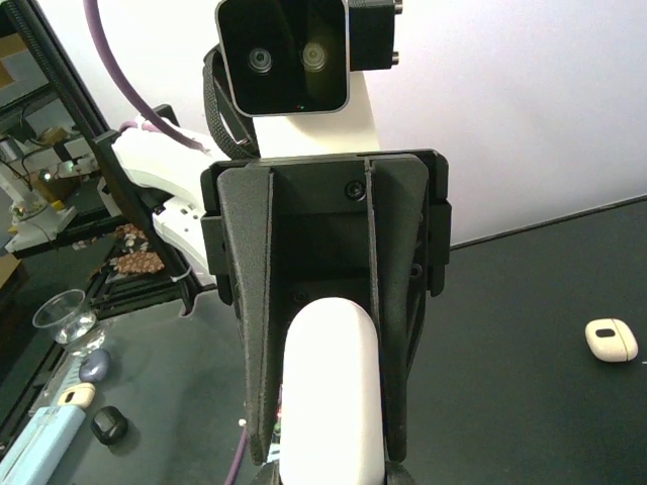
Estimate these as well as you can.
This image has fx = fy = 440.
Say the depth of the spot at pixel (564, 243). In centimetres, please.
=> 65.2 cm
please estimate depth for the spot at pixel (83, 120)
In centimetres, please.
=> 62.9 cm
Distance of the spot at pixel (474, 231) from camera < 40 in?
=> Yes
